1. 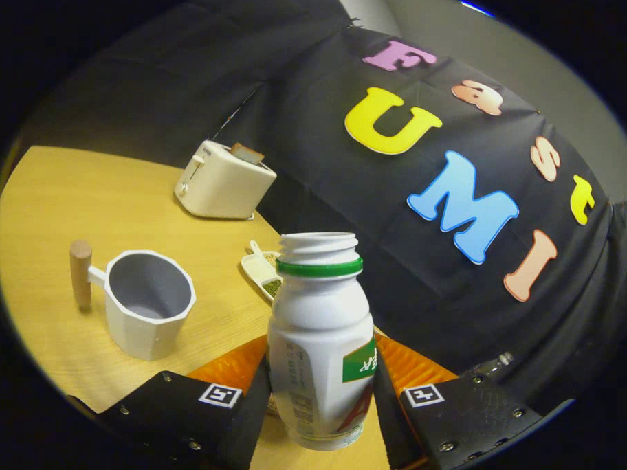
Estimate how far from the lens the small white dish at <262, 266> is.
approximately 17.8 in

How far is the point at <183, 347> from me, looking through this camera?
approximately 7.6 in

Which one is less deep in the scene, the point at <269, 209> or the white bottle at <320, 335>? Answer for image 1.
the white bottle at <320, 335>

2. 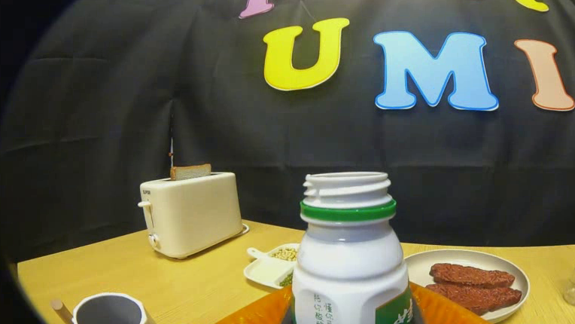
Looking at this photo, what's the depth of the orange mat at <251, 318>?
approximately 3.7 in

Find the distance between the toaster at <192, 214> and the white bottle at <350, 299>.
approximately 18.0 in

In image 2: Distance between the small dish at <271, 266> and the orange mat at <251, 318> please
approximately 11.4 in

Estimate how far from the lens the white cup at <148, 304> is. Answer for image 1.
approximately 7.2 in

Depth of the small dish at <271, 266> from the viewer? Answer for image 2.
approximately 14.3 in

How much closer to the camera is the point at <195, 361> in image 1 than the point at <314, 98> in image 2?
21.7 in

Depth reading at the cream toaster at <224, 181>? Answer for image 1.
approximately 19.4 in

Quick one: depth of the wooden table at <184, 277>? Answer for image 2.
approximately 13.9 in

